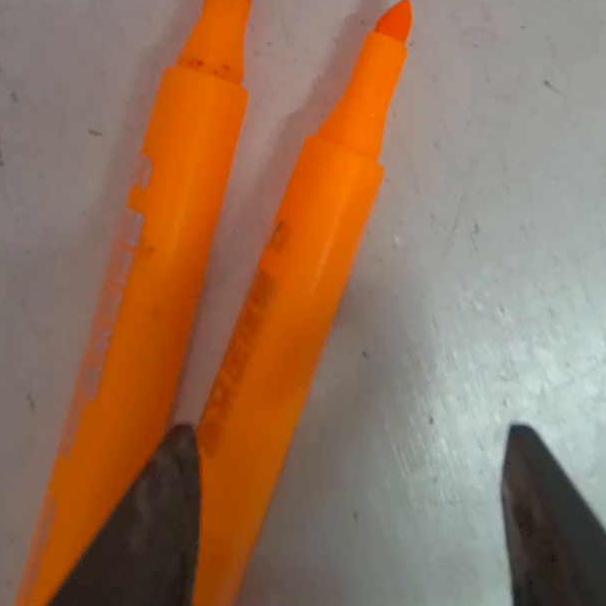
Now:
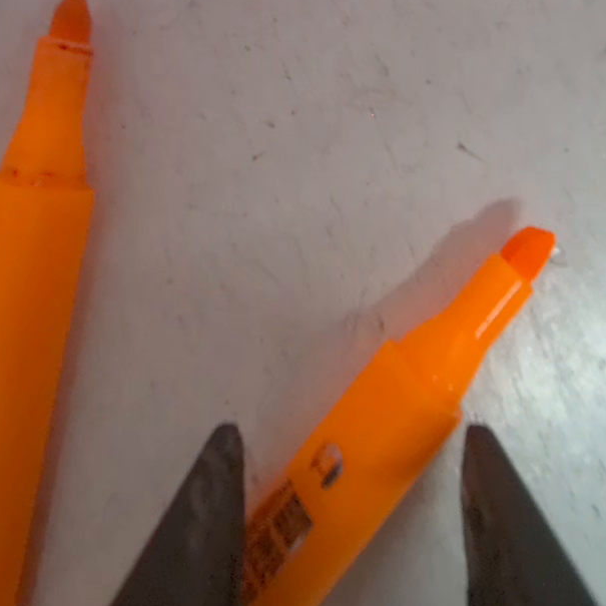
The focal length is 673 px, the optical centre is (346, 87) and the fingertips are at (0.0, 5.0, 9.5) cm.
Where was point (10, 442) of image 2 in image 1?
[181, 290]
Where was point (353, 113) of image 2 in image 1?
[460, 48]
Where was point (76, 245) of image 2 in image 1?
[238, 133]
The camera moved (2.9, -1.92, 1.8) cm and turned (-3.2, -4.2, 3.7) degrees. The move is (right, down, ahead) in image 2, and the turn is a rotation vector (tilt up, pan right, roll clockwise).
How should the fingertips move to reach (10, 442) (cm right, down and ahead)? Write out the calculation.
In image 1: (181, 290)
Lens distortion: small
Corrected for the turn = (181, 290) rotated by (3.2, 4.2, -3.7) degrees = (246, 255)
Parallax in x = 246 - 10 = 236 px
Pixels from centre = 246 - 346 = -100 px
Depth = (focal length * move right - pixels from centre * move ahead) / parallax = (673 * 2.9 - (-100) * 1.8) / 236 = (1951.7 - (-180)) / 236 = 2131.7 / 236 = 9.0 cm
Right of the camera ≈ -4.5 cm
Down from the camera ≈ 4.5 cm
Offset = (right, down, depth) - fingertips = (-4.5, 4.5, 9.0) - (0.0, 5.0, 9.5) = (-4.5, -0.5, -0.5) cm
If I closed now, would that point be between the fingertips? maybe
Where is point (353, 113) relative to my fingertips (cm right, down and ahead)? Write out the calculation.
In image 1: (460, 48)
Lens distortion: small
Corrected for the turn = (460, 48) rotated by (3.2, 4.2, -3.7) degrees = (508, 0)
Parallax in x = 508 - 353 = 155 px
Pixels from centre = 508 - 346 = 162 px
Depth = (focal length * move right - pixels from centre * move ahead) / parallax = (673 * 2.9 - 162 * 1.8) / 155 = (1951.7 - 291.6) / 155 = 1660.1 / 155 = 10.7 cm
Right of the camera = (x - centre x) * depth / focal length = (353 - 346) * 10.7 / 673 = 0.1 cm
Down from the camera = (y - centre y) * depth / focal length = (113 - 87) * 10.7 / 673 = 0.4 cm
Offset = (right, down, depth) - fingertips = (0.1, 0.4, 10.7) - (0.0, 5.0, 9.5) = (0.1, -4.6, 1.2) cm
If I closed now, would that point be between the fingertips? no
